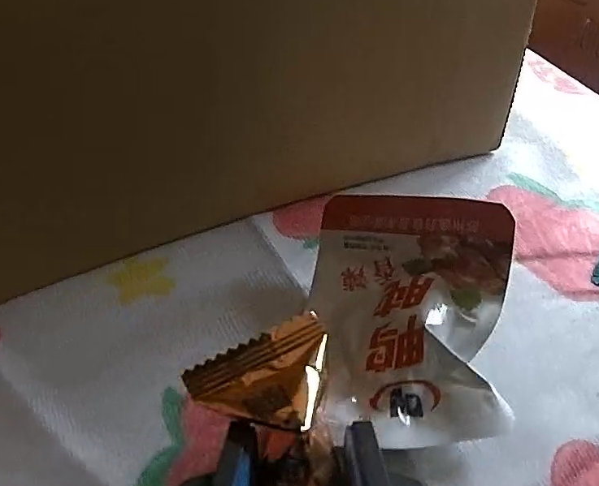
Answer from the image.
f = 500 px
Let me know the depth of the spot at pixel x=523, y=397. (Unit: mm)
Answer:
141
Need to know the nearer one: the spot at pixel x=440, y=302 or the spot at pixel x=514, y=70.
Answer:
spot at pixel x=440, y=302
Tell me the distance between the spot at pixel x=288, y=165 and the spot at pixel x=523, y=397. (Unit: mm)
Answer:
121
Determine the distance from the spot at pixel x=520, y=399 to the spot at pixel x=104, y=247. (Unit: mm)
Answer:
156
